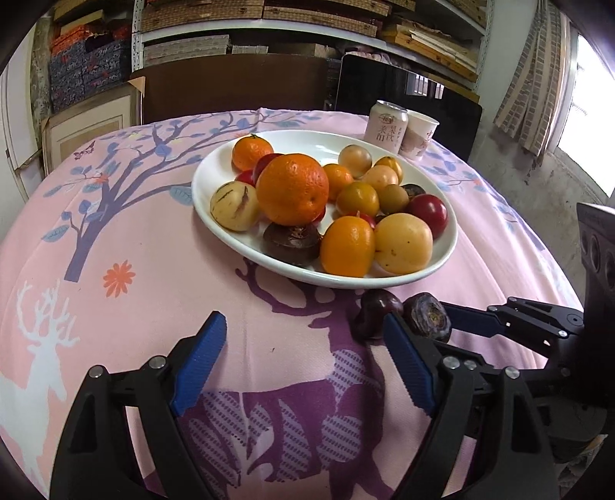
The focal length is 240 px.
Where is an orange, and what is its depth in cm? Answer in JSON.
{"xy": [293, 184], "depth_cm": 13.4}
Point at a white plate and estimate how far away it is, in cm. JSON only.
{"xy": [214, 170], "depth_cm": 21.5}
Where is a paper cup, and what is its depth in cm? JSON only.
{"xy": [421, 125], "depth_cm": 32.6}
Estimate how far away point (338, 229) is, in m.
0.142
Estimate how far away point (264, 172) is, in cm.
13.8
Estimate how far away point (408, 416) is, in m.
0.110
